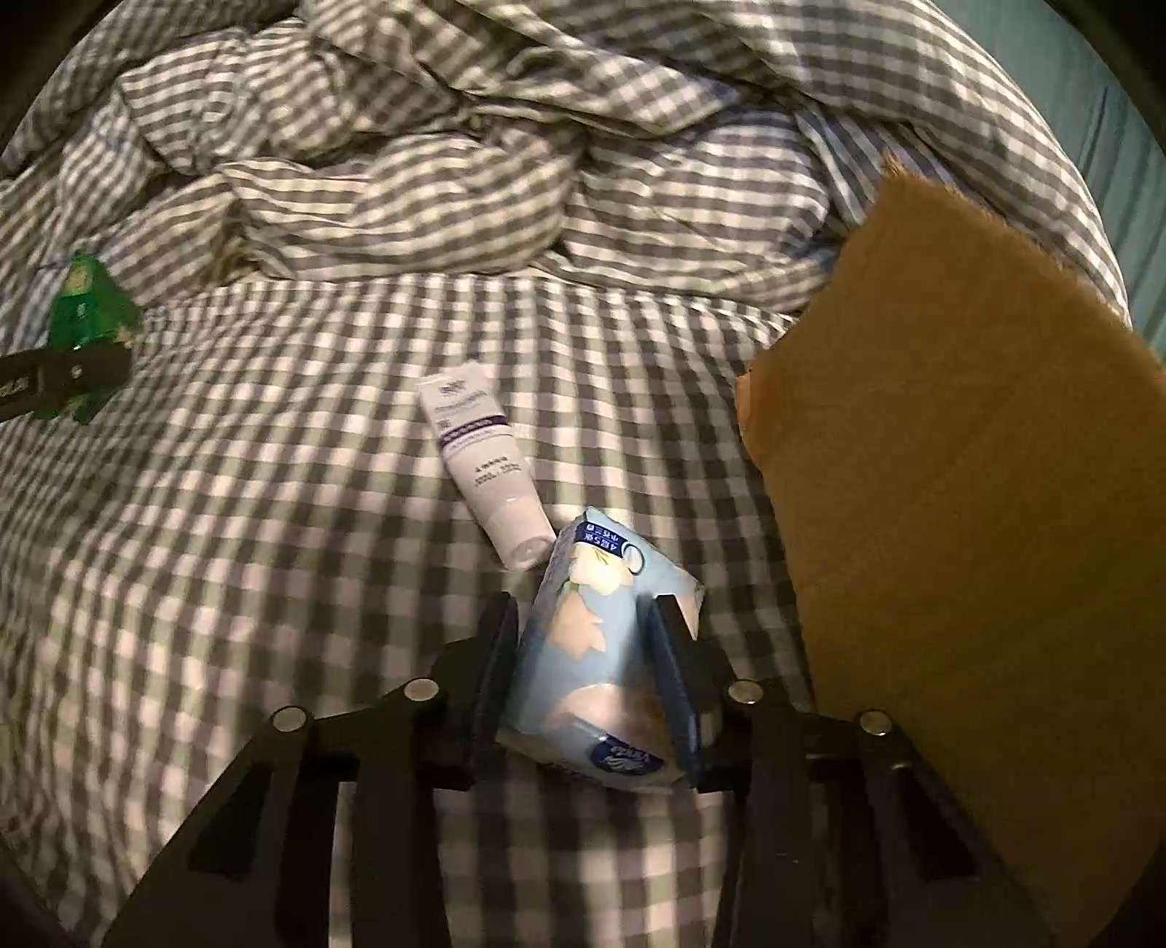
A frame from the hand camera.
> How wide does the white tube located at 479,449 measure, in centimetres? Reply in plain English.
Probably around 3 cm.
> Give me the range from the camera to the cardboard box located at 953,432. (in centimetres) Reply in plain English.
Somewhere near 7 cm.
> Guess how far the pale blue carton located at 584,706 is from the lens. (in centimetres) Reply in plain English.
Depth: 10 cm.
